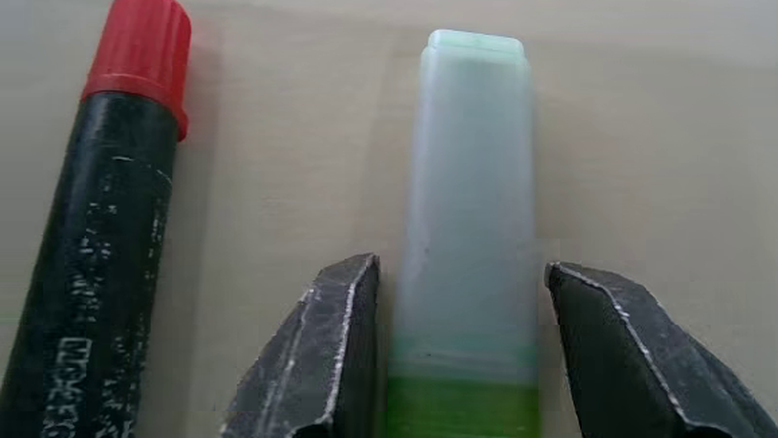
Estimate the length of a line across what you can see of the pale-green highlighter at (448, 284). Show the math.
Physical size ≈ 2.4 cm
Edge pixels: (400, 286), (537, 282)
Size in pixels = √((537 − 400)² + (286 − 282)²) = 137 px
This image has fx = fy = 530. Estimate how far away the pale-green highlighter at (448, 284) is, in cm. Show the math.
Depth = focal length × physical size ÷ size in pixels = 530 × 2.4 ÷ 137 = 9.3 cm
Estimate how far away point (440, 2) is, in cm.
14.1
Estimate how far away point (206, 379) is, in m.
0.090
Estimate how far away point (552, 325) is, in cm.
9.9
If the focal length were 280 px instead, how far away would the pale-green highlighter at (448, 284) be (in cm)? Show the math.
Depth = focal length × physical size ÷ size in pixels = 280 × 2.4 ÷ 137 = 4.9 cm
